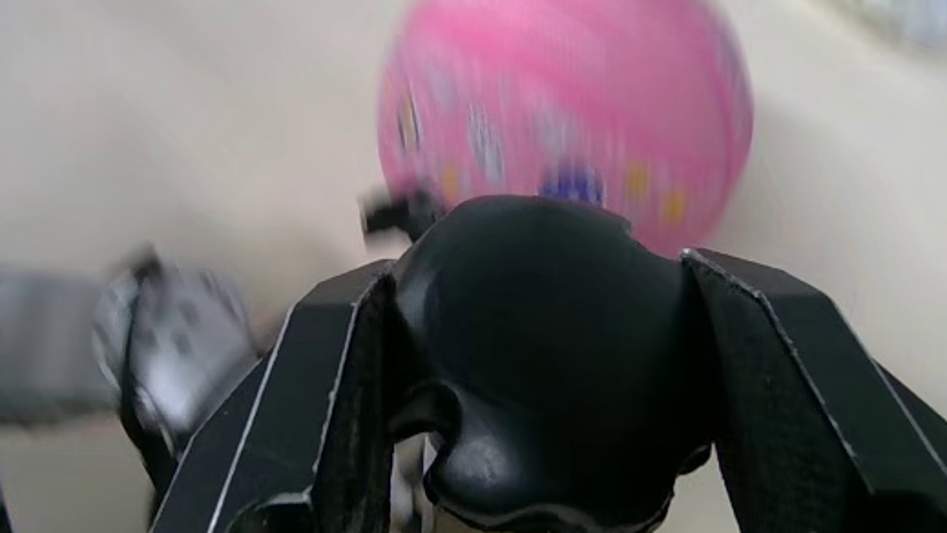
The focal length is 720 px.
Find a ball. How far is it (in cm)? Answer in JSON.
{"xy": [562, 66], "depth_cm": 28.7}
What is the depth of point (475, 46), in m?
0.300
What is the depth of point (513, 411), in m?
0.076
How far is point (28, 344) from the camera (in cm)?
27.3
